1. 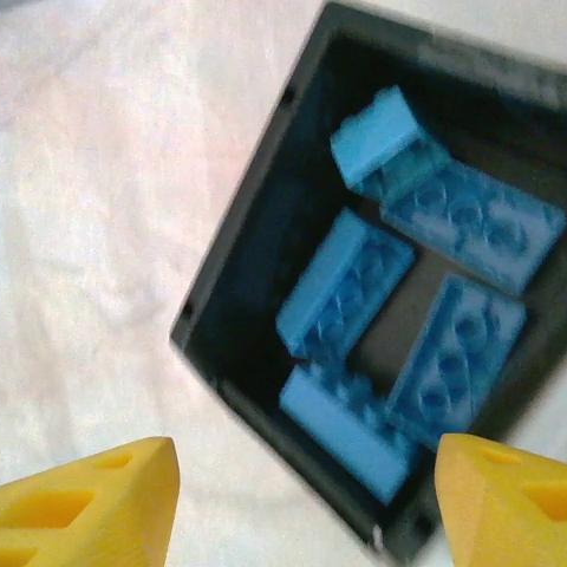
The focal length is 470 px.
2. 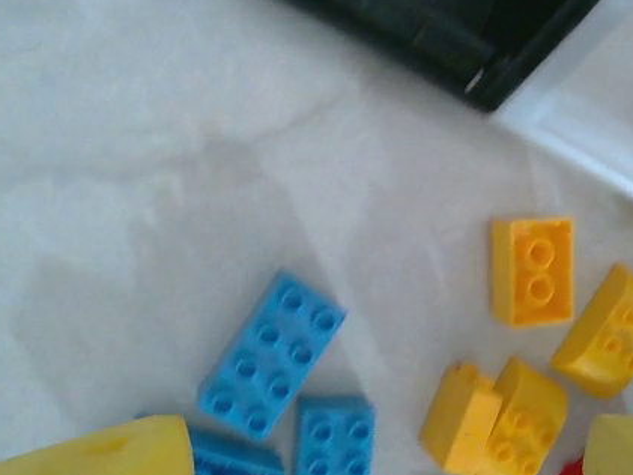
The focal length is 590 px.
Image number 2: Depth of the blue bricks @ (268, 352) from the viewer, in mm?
237 millimetres
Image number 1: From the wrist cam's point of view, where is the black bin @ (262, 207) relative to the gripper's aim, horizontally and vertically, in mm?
Left: 15 millimetres, up: 22 millimetres
